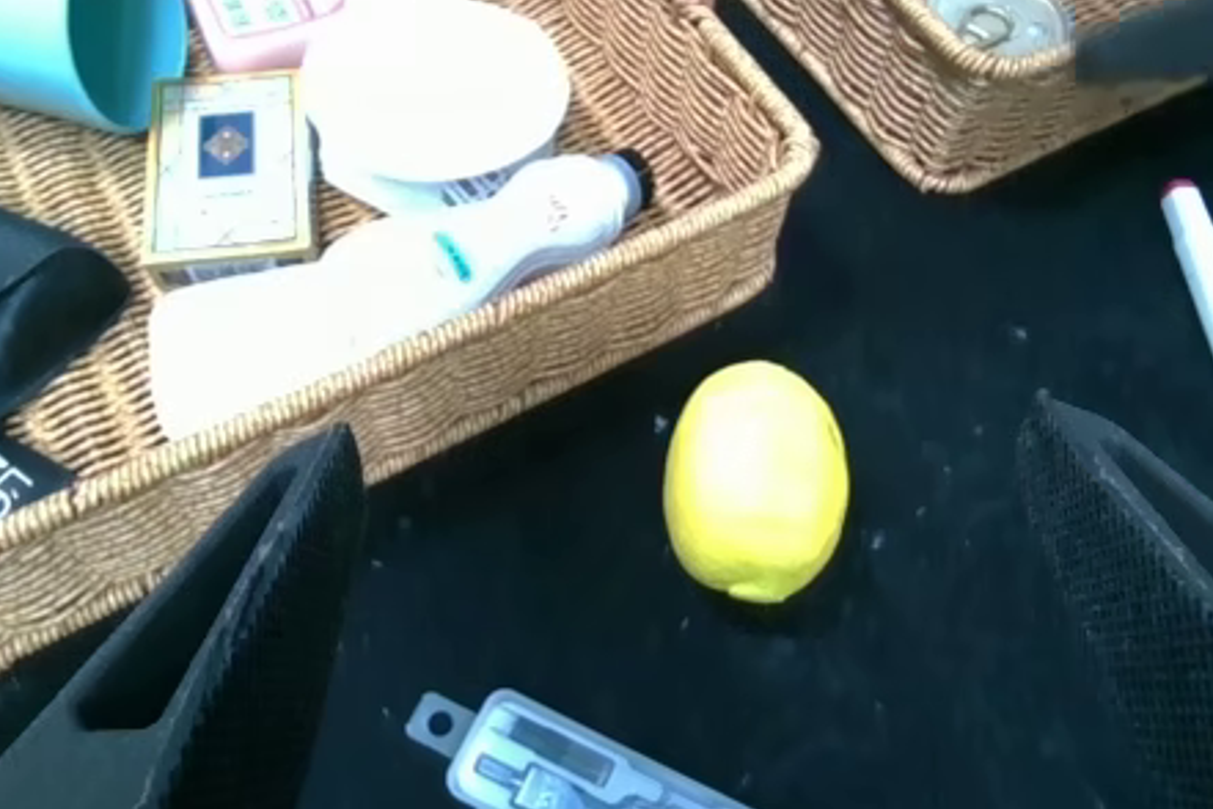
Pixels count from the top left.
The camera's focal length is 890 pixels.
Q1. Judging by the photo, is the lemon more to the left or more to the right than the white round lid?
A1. right

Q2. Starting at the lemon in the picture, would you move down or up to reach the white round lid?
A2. up

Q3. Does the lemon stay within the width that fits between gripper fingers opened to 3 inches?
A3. yes

